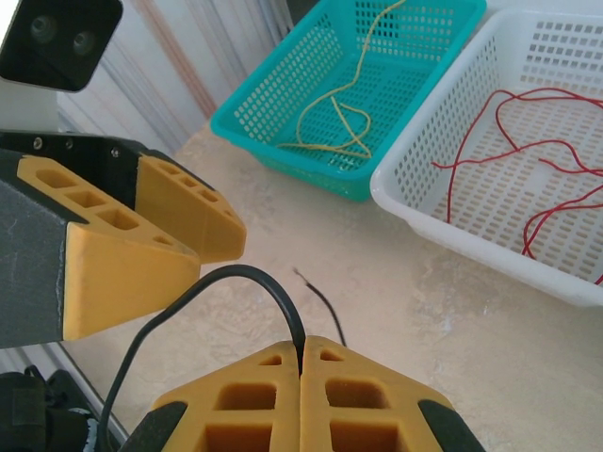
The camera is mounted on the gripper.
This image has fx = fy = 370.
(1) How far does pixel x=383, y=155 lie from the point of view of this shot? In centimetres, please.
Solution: Maybe 40.2 centimetres.
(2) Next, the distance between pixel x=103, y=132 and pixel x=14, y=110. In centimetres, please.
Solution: About 55.5 centimetres, straight-line.
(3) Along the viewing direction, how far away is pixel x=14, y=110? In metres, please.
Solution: About 0.142 metres from the camera.
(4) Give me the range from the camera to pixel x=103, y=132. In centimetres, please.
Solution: Estimated at 63.5 centimetres.
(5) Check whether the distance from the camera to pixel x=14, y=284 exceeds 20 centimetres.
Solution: No.
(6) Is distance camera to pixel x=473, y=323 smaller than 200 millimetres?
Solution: No.
